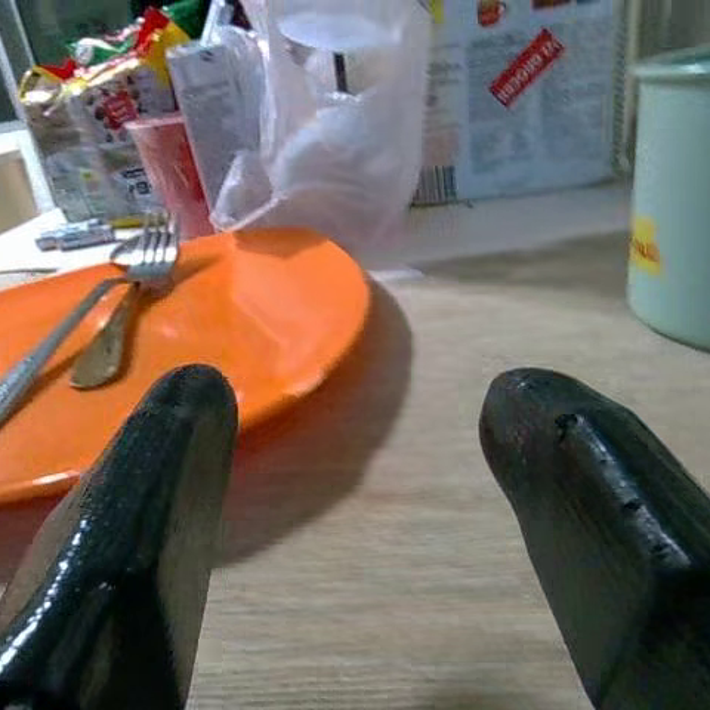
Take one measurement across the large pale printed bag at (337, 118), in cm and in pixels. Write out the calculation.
True size ≈ 8.1 cm
Endpoints: (261, 107), (422, 131)
Apparent size = √((422 − 261)² + (131 − 107)²) = 163 px
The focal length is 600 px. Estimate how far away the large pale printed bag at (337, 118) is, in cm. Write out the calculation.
Depth = focal length × true size / apparent size = 600 × 8.1 / 163 = 29.8 cm
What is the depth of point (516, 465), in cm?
9.2
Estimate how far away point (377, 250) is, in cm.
32.2
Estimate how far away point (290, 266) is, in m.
0.29
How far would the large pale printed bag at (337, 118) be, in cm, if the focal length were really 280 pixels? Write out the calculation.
Depth = focal length × true size / apparent size = 280 × 8.1 / 163 = 13.9 cm
